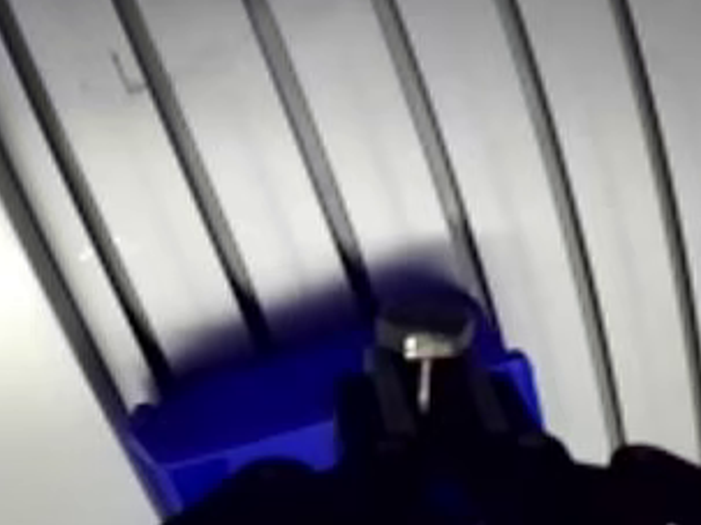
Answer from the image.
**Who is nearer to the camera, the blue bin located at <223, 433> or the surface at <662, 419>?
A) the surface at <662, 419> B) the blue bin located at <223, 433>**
B)

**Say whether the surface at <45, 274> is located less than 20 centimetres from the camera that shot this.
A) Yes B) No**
B)

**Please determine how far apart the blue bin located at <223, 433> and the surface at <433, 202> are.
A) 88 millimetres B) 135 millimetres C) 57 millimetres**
B)

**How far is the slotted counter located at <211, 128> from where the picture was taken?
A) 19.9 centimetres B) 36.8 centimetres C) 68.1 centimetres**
B)

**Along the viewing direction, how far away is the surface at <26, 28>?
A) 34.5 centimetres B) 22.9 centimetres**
A)

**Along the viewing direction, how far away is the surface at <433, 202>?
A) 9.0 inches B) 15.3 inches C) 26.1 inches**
B)

